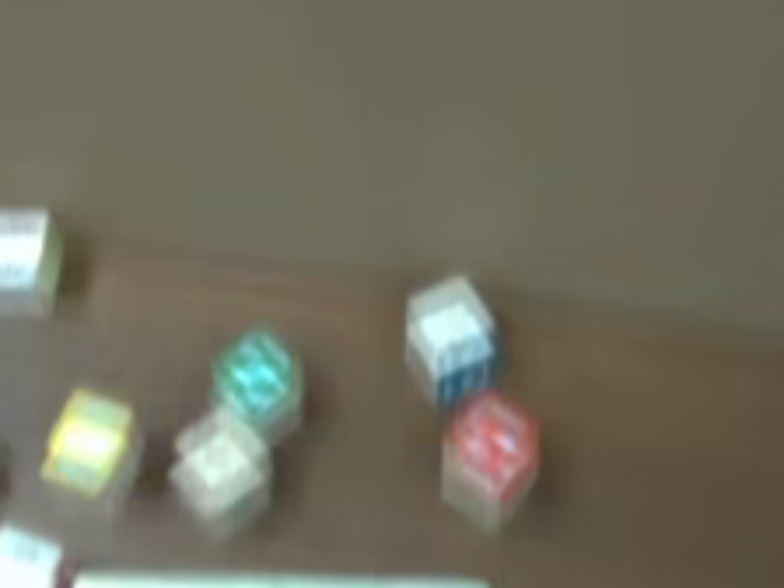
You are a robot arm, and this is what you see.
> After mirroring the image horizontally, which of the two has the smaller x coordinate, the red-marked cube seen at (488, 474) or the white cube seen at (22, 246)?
The red-marked cube.
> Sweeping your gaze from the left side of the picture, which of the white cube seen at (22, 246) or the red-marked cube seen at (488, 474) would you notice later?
The red-marked cube.
